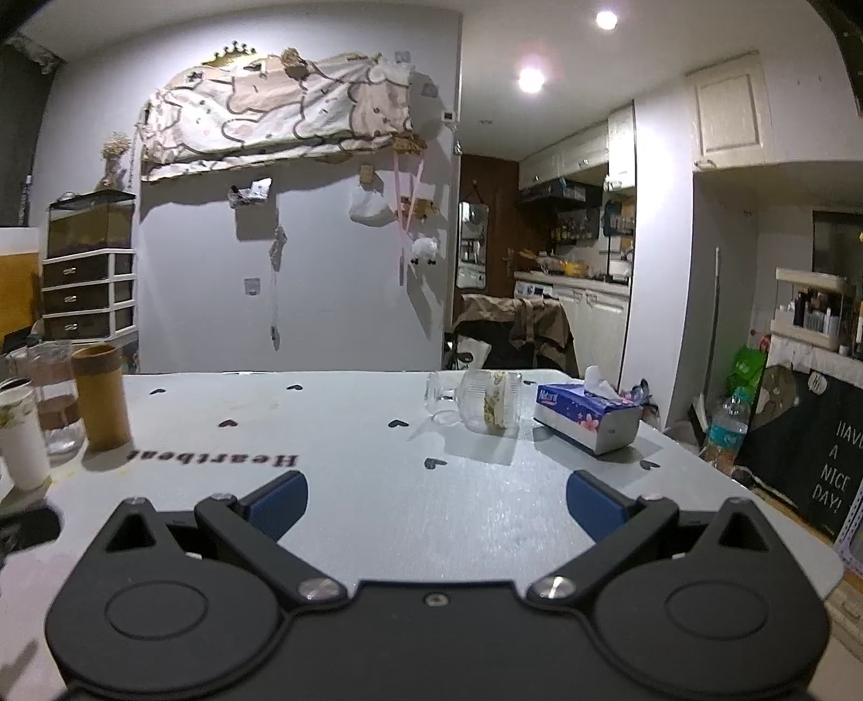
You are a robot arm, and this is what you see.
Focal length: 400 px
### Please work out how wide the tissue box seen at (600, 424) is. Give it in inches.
about 2.4 in

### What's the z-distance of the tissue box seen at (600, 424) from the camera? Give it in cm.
about 43.7 cm

